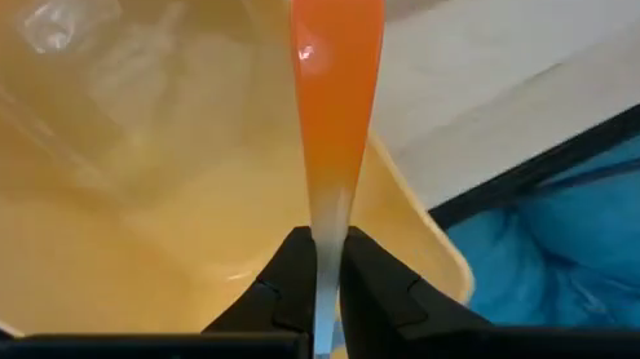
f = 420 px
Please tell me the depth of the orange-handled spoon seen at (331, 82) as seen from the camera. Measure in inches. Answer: It's about 3.0 inches away.
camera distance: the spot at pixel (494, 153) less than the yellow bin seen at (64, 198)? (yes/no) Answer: No.
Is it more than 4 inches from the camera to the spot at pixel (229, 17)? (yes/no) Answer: Yes.
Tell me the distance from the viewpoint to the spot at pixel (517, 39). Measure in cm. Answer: Estimated at 20.5 centimetres.
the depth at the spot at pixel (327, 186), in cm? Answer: Approximately 8.6 centimetres.
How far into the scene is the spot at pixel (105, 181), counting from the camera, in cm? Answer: That's 19.2 centimetres.
